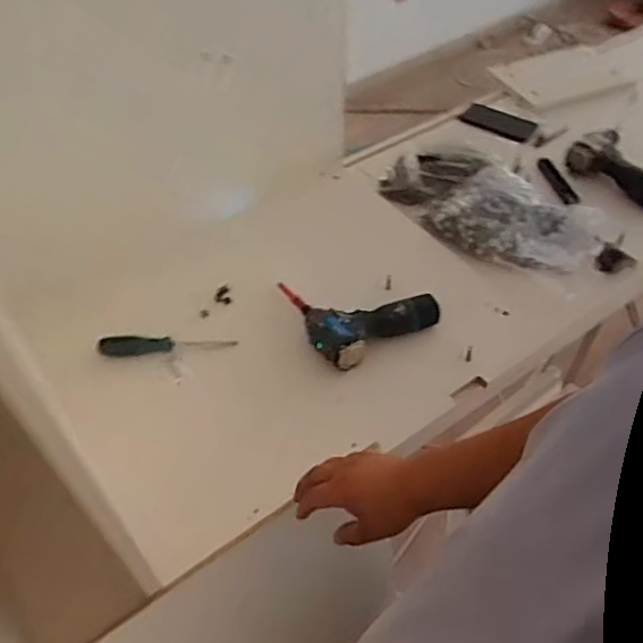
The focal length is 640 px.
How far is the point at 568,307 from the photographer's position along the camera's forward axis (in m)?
1.14

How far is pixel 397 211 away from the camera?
1.30 meters

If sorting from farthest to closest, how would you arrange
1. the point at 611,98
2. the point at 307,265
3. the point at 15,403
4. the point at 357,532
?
the point at 611,98 > the point at 307,265 > the point at 15,403 > the point at 357,532

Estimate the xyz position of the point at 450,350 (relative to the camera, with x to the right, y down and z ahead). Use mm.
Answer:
(217, 49, 1076)

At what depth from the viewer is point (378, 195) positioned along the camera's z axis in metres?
1.34

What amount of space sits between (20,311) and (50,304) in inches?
1.70

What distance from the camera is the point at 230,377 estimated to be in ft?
3.30

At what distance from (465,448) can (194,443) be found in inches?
17.05

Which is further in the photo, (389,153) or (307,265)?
(389,153)

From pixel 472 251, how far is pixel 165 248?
0.57m

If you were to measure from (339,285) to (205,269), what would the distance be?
236mm

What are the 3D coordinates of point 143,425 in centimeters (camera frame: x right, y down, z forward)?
(-26.1, 15.3, 94.3)

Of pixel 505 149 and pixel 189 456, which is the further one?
pixel 505 149

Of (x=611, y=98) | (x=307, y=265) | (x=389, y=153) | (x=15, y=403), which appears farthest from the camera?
(x=611, y=98)

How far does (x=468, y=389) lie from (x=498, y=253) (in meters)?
0.32

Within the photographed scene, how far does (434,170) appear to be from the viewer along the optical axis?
1351 millimetres

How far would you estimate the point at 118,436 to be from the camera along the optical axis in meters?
0.93

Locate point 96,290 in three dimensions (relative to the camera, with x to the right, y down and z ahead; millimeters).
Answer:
(-352, -48, 1007)

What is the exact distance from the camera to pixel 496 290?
1158 mm

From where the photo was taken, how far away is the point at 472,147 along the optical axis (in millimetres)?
1444

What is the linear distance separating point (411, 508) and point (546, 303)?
0.60 metres

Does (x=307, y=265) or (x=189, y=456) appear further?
(x=307, y=265)

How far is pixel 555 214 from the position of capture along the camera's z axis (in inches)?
50.81
